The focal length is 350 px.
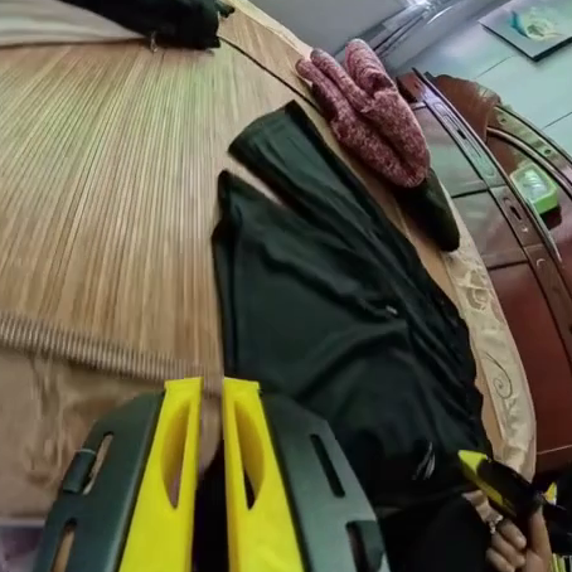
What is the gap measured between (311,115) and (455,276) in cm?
58.9

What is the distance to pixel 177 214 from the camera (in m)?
0.25

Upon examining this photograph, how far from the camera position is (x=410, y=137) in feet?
2.46

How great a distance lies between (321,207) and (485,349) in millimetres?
670

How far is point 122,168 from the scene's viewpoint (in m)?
0.24

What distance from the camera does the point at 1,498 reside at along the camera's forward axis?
0.335 ft

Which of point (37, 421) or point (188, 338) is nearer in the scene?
point (37, 421)

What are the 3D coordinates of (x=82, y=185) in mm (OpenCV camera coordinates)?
(-124, -71, 202)

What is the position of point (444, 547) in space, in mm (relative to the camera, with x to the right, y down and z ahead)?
(205, 283, 323)

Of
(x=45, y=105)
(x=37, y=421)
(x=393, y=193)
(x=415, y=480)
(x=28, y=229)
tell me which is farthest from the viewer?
(x=393, y=193)

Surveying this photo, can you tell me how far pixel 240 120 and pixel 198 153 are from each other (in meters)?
0.15

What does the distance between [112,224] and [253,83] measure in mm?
502

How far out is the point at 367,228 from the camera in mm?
562

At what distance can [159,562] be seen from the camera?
0.165 feet

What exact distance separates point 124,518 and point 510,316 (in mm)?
1168

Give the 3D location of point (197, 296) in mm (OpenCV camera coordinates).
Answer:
(-56, 6, 223)

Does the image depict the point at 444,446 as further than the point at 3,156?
Yes

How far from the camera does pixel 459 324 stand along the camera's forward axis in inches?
27.68

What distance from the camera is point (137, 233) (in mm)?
215

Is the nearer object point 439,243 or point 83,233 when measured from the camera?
point 83,233

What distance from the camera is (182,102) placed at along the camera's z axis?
0.38 m

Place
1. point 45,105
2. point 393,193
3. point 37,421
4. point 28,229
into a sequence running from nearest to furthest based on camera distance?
1. point 37,421
2. point 28,229
3. point 45,105
4. point 393,193

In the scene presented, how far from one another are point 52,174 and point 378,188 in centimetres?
73.0
